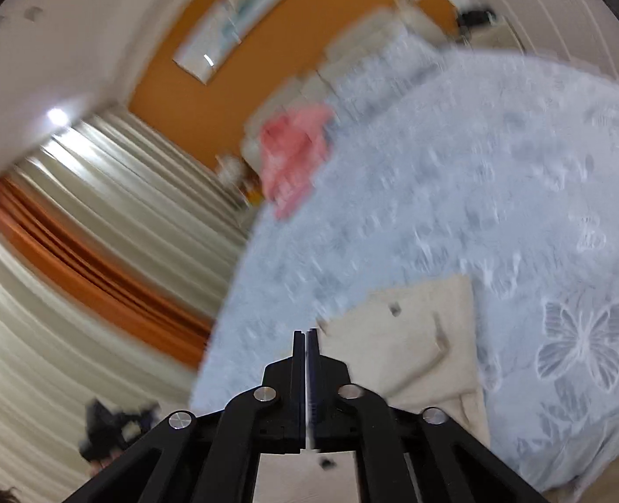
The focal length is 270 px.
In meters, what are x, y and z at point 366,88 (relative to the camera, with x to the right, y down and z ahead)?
(0.331, -0.949, 1.354)

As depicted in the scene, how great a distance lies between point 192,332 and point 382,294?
1.468 metres

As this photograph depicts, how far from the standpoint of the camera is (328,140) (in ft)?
5.054

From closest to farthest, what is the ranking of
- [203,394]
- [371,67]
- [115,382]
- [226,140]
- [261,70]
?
[203,394] < [115,382] < [371,67] < [261,70] < [226,140]

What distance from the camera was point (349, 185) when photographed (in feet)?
3.277

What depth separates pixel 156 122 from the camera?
2212mm

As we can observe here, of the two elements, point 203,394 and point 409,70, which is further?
point 409,70

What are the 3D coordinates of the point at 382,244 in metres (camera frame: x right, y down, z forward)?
(0.173, -0.017, 0.635)

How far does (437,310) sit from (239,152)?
2.408 metres

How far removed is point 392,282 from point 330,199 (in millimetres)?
602

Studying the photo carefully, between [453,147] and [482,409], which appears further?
[453,147]

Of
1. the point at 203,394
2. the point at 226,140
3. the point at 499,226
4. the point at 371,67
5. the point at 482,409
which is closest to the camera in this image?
the point at 482,409

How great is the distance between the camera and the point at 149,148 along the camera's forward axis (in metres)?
2.109

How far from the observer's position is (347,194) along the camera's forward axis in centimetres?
96.7

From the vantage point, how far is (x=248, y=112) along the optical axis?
2.100 metres

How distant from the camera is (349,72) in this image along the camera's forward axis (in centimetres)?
148.3

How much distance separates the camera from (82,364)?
101.6cm

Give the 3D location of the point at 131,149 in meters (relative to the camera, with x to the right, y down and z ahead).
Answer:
(-1.589, -0.959, 1.944)

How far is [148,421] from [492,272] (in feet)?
2.121

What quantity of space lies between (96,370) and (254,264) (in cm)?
112.8

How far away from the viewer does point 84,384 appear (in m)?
0.972

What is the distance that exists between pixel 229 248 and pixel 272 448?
2282mm

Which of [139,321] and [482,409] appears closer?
[482,409]
